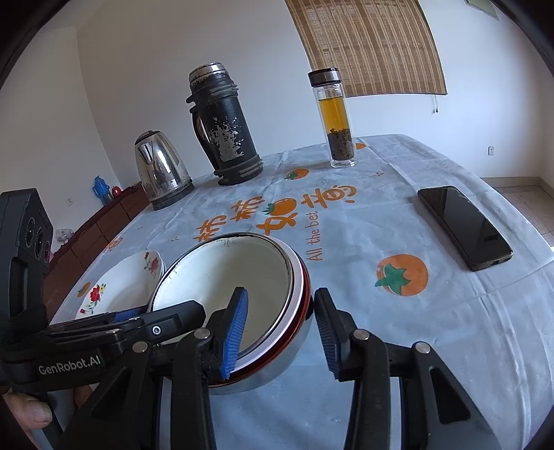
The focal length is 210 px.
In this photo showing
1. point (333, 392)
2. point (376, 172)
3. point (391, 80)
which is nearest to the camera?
point (333, 392)

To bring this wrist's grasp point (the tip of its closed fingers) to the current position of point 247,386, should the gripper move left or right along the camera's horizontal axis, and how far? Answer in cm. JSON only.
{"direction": "left", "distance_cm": 1.8}

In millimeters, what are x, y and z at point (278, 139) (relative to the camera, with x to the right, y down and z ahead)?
(-2, -830, 1657)

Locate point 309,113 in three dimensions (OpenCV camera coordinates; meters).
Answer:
(0.241, -0.997, 1.478)

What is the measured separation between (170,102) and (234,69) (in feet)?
2.31

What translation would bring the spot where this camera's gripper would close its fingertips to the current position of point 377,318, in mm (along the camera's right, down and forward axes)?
(77, 27, 20)

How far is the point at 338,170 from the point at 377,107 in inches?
57.55

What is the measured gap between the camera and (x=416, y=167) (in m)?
0.34

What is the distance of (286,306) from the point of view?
10.5 cm

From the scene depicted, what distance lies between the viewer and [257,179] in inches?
19.98

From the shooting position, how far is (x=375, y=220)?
0.820ft

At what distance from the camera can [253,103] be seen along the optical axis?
4.866ft

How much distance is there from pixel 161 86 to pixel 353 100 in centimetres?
173.8

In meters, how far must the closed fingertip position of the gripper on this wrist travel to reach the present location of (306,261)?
0.10

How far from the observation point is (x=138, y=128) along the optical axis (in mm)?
1692

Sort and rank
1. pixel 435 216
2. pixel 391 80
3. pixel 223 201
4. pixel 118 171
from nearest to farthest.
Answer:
1. pixel 435 216
2. pixel 223 201
3. pixel 391 80
4. pixel 118 171

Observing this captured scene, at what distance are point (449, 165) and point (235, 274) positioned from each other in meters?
0.45

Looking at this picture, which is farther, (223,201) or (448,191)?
(223,201)

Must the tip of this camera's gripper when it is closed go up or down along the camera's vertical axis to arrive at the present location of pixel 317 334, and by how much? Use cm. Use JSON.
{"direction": "down", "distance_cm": 4.0}

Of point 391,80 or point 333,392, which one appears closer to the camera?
point 333,392

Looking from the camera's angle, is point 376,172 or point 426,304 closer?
point 426,304

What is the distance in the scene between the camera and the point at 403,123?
1361 mm

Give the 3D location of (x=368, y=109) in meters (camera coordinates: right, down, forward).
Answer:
(0.724, -1.042, 1.376)

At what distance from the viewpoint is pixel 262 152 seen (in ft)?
5.73

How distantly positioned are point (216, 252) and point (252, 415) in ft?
0.44

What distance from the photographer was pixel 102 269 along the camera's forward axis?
38.3cm

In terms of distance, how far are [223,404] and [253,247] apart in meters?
0.13
